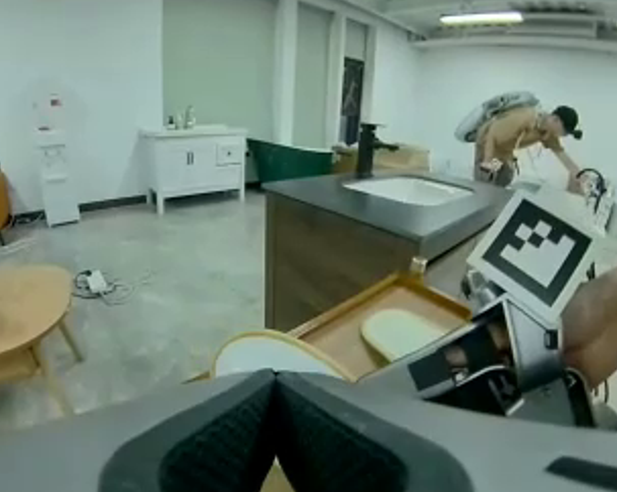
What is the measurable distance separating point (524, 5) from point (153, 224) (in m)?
5.267

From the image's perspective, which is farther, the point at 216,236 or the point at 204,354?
the point at 216,236

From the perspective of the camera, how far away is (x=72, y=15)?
1.804 meters

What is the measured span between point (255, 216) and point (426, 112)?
4.126 meters

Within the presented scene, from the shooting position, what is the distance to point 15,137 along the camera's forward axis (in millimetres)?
1880

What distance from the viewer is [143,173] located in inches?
110.20

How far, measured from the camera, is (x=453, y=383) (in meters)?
0.184

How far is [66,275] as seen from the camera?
0.798 metres

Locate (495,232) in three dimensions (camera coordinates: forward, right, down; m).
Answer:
(0.188, 0.122, -0.007)

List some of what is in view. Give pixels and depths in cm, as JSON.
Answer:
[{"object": "held slipper", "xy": [267, 356], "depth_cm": 24.7}, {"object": "round low table", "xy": [23, 305], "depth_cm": 63.0}]

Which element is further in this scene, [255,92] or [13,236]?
[255,92]

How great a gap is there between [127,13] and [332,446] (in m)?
3.434

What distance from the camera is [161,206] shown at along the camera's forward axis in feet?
8.667

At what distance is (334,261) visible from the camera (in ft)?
2.281

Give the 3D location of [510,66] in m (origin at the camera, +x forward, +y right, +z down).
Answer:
(3.949, 3.186, -2.696)

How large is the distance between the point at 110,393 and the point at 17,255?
1585 mm

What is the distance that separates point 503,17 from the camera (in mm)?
3014

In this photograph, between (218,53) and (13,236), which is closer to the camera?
(13,236)
